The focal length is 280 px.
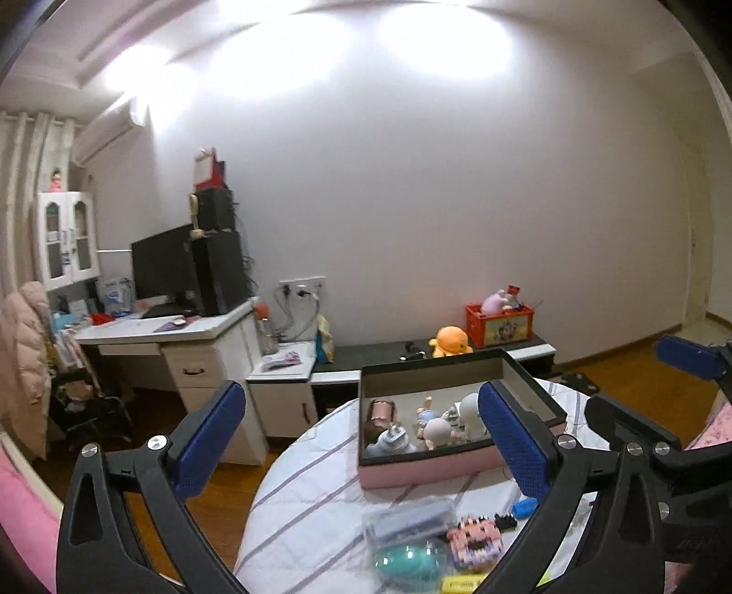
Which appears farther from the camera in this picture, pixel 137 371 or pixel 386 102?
pixel 137 371

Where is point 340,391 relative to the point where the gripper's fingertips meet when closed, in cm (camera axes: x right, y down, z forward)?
(-8.4, 36.3, 105.9)

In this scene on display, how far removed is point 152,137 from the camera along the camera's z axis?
49.66 inches

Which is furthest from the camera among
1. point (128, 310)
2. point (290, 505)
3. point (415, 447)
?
point (128, 310)

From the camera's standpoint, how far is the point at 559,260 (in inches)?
53.98

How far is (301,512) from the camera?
0.257m

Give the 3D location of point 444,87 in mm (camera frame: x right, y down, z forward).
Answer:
(469, -1172, 1165)

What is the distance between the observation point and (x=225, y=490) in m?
0.972

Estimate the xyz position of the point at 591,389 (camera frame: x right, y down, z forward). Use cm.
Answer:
(141.9, 54.2, 122.3)

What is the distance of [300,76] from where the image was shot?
1175 mm

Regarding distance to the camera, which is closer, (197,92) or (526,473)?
(526,473)

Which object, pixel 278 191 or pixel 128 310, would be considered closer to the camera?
pixel 278 191

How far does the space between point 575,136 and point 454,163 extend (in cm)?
96.1

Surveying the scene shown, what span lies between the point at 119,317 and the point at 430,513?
82.52 inches

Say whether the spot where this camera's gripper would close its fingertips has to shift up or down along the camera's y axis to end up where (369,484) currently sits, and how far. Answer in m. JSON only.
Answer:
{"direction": "down", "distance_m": 0.189}

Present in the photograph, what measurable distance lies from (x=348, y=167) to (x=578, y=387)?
6.073ft

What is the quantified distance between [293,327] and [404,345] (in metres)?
0.602

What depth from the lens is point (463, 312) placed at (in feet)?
4.809

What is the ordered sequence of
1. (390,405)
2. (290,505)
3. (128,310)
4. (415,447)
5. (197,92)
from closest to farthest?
(290,505) < (415,447) < (390,405) < (197,92) < (128,310)

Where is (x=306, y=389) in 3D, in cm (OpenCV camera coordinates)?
(-22.8, 38.6, 116.7)

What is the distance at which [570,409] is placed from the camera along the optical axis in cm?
34.0

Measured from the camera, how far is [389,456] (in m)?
0.283

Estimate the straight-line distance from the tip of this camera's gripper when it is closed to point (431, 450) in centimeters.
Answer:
21.8

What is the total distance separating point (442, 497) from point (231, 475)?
4.168 ft

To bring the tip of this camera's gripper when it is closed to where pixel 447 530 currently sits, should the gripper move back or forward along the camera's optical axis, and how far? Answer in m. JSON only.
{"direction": "forward", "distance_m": 0.065}

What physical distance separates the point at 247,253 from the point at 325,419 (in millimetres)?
1212

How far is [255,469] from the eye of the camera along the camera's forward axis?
1.125 m
